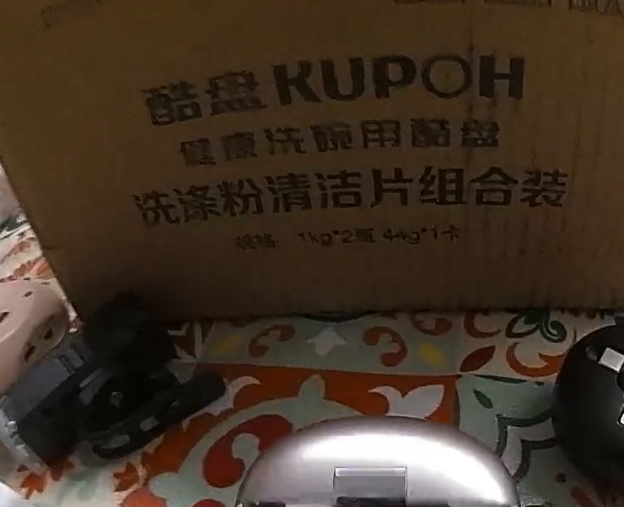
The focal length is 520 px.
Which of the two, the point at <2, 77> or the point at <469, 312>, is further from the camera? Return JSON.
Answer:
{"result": "point at <469, 312>"}
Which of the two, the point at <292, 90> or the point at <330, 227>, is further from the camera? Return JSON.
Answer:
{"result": "point at <330, 227>"}
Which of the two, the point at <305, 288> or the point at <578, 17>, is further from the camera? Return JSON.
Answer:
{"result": "point at <305, 288>"}
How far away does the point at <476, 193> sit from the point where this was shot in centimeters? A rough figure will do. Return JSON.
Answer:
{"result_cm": 15}
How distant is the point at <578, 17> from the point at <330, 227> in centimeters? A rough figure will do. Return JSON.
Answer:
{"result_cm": 10}
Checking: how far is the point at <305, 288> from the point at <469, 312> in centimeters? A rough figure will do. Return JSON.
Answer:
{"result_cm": 6}
